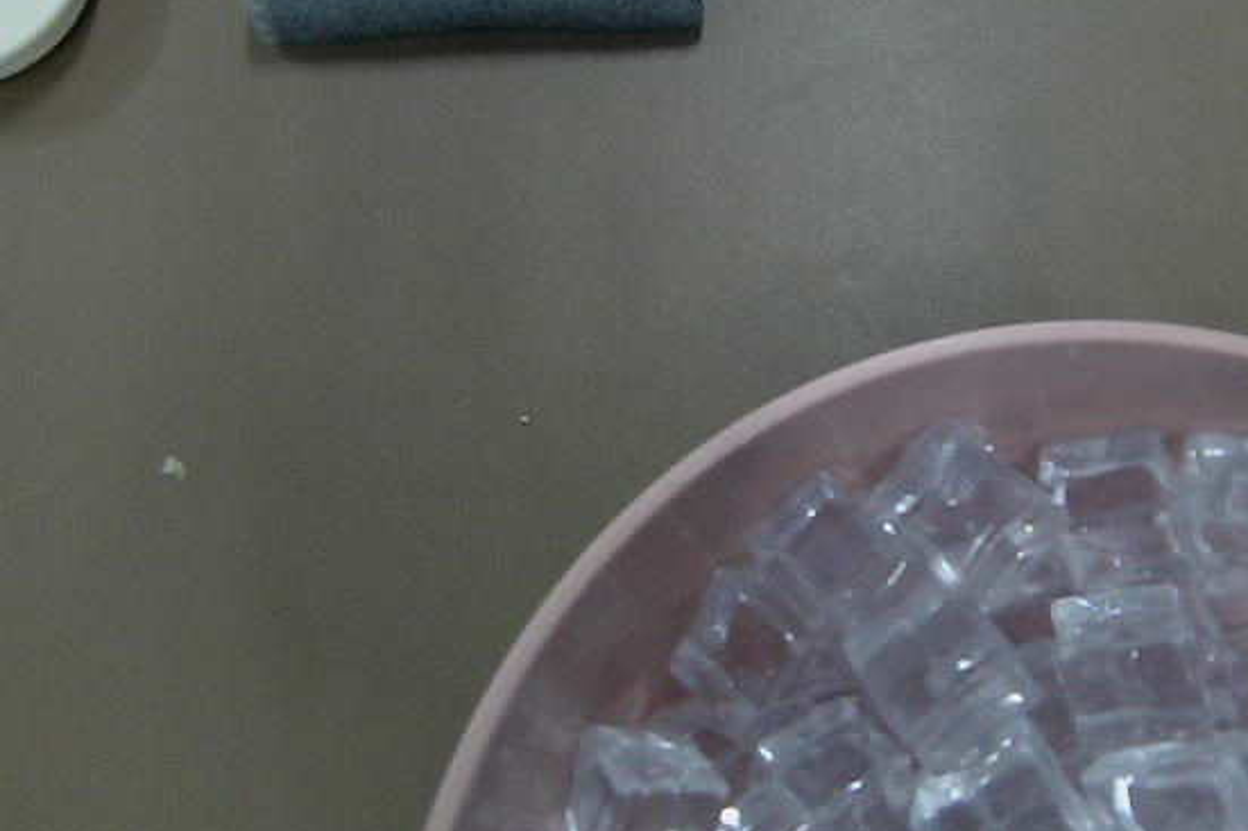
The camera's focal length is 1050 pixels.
Q1. Width of the ice at x=1129, y=666 please. Answer in m.
A1. 0.023 m.

Q2. How far away from the viewer does the ice at x=1129, y=666 sit, in m?
A2. 0.177 m.

